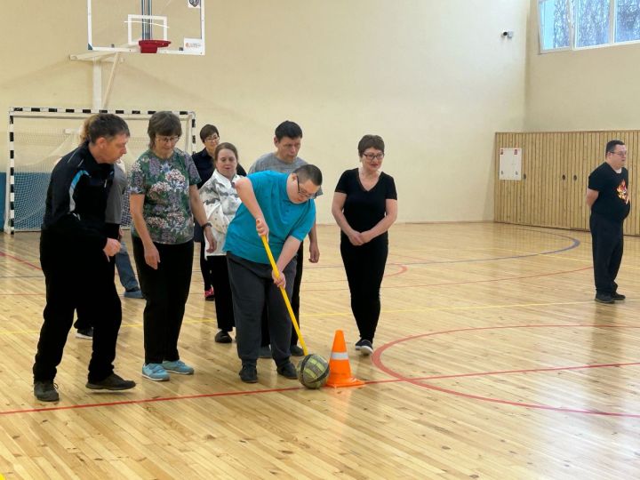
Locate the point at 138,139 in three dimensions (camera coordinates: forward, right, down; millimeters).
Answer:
(16375, -3352, -1861)

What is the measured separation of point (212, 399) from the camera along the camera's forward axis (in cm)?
501

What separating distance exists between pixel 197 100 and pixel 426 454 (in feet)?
44.7

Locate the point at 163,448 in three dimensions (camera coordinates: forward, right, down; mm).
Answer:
(4109, -726, 965)

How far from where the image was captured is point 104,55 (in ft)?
51.2

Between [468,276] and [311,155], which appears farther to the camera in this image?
[311,155]

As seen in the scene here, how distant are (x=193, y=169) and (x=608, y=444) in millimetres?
2824

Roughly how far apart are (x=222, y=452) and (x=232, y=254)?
5.24ft

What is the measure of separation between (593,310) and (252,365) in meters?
4.02

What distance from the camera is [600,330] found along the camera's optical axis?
23.7 ft

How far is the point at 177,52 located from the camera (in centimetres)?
1428

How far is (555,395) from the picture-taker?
5.16m

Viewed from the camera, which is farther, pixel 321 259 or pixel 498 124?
pixel 498 124

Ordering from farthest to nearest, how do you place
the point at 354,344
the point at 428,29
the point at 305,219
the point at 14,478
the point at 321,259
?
the point at 428,29 > the point at 321,259 > the point at 354,344 > the point at 305,219 > the point at 14,478

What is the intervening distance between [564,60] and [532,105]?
4.69ft

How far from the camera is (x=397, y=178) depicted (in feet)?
62.9

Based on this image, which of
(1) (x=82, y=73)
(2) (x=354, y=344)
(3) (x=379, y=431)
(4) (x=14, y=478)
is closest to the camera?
(4) (x=14, y=478)

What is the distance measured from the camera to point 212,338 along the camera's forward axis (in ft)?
22.4

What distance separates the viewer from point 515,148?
19.4 meters

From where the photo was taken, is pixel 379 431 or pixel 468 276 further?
pixel 468 276

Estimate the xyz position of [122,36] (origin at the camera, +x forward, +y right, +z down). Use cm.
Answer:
(1491, -332, -341)

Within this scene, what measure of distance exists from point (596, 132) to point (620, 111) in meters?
0.61

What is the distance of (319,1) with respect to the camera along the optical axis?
17.9 meters
